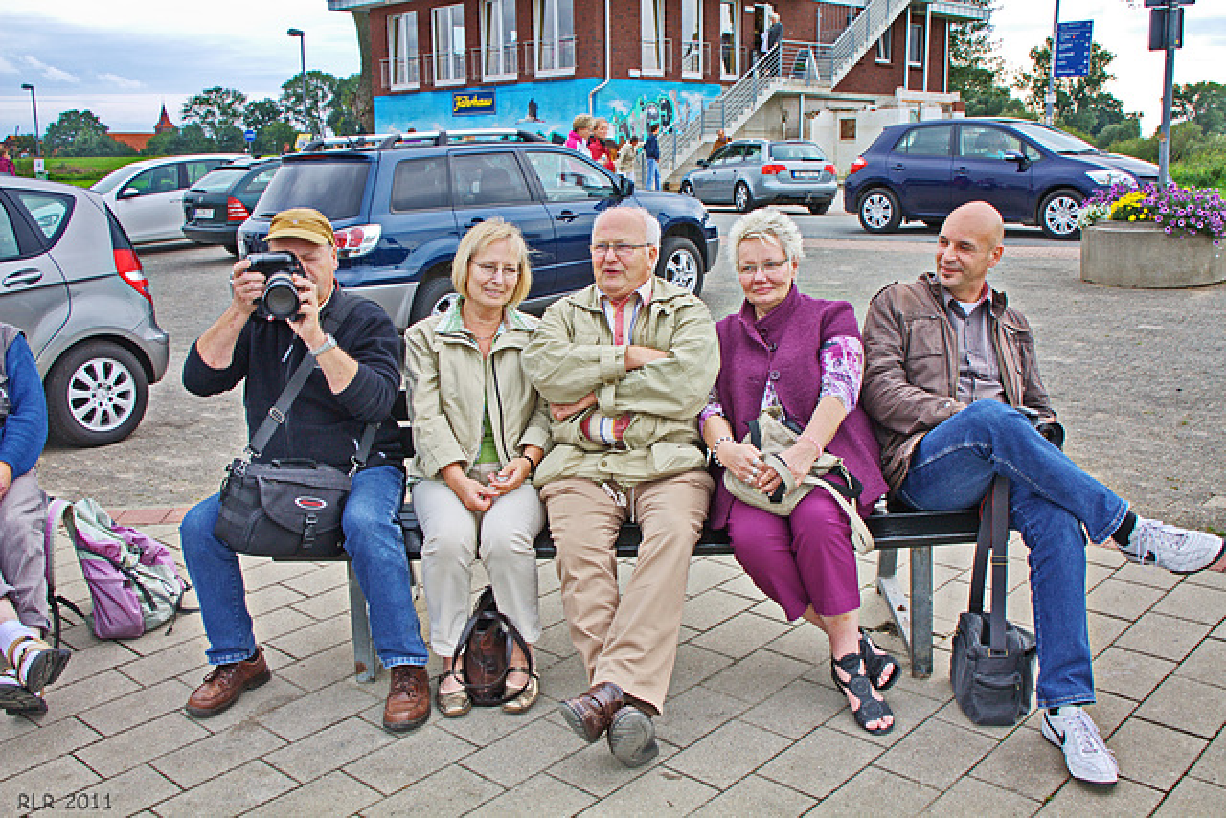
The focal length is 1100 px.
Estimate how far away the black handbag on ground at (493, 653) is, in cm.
359.4
